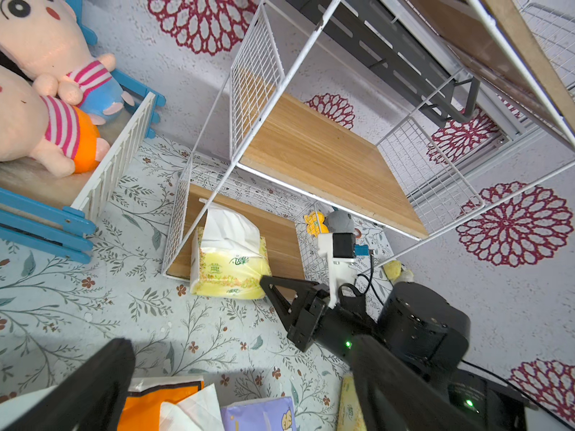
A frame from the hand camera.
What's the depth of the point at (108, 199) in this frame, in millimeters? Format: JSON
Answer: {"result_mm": 353}
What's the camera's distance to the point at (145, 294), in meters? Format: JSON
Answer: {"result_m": 0.319}
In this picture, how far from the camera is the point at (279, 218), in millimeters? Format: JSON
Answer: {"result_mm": 573}
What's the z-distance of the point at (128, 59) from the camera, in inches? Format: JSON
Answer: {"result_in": 16.7}
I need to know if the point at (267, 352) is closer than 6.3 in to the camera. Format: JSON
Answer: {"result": false}
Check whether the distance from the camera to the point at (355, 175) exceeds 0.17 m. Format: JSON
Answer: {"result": true}
